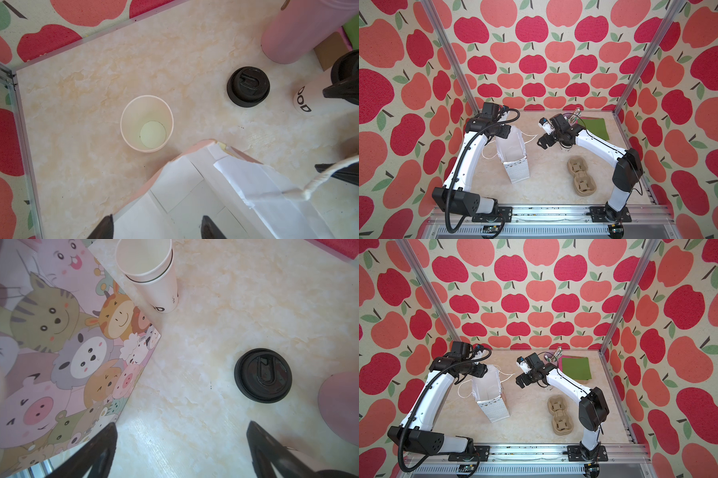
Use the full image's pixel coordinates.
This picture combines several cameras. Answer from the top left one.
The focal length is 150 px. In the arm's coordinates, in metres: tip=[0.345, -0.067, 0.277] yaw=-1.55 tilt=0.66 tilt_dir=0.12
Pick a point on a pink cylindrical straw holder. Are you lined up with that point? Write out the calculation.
Pink cylindrical straw holder: pixel (297, 31)
Spot straight below the gripper: (166, 181)
Gap right in the picture ≈ 0.259 m
Gap up in the picture ≈ 0.270 m
Picture right, in the arm's axes = (cos(yaw), sin(yaw)) = (cos(-1.55), sin(-1.55)) = (0.021, -1.000)
Picture up, in the arm's axes = (-sin(yaw), cos(yaw)) = (1.000, 0.021)
Move = gap right × picture right + gap up × picture up = 0.259 × (0.021, -1.000) + 0.270 × (1.000, 0.021) = (0.275, -0.253) m
Goal = tip + move = (0.345, -0.067) + (0.275, -0.253) = (0.620, -0.320) m
Length of the move = √(0.275² + (-0.253)²) = 0.374 m
Lined up (within 0.02 m)? 0.374 ≥ 0.02, so no
